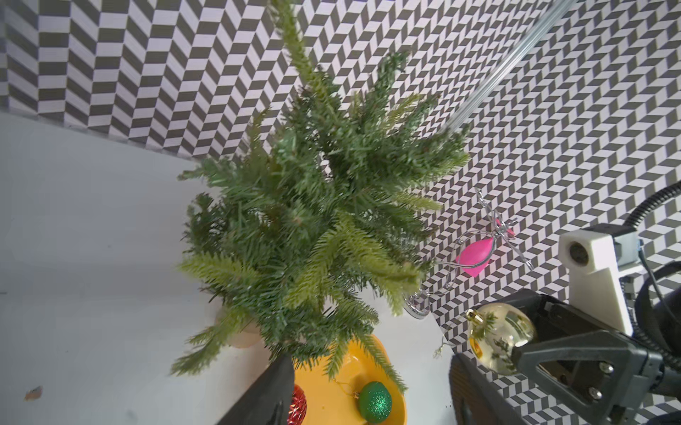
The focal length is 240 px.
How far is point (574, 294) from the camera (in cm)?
23.1
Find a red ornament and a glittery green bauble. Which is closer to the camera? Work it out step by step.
Red ornament: pixel (299, 403), depth: about 32.4 cm
Glittery green bauble: pixel (374, 402), depth: about 40.5 cm
Compare the depths: 32.4 < 40.5
Closer to the camera: red ornament
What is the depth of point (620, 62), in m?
0.572
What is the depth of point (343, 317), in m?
0.263
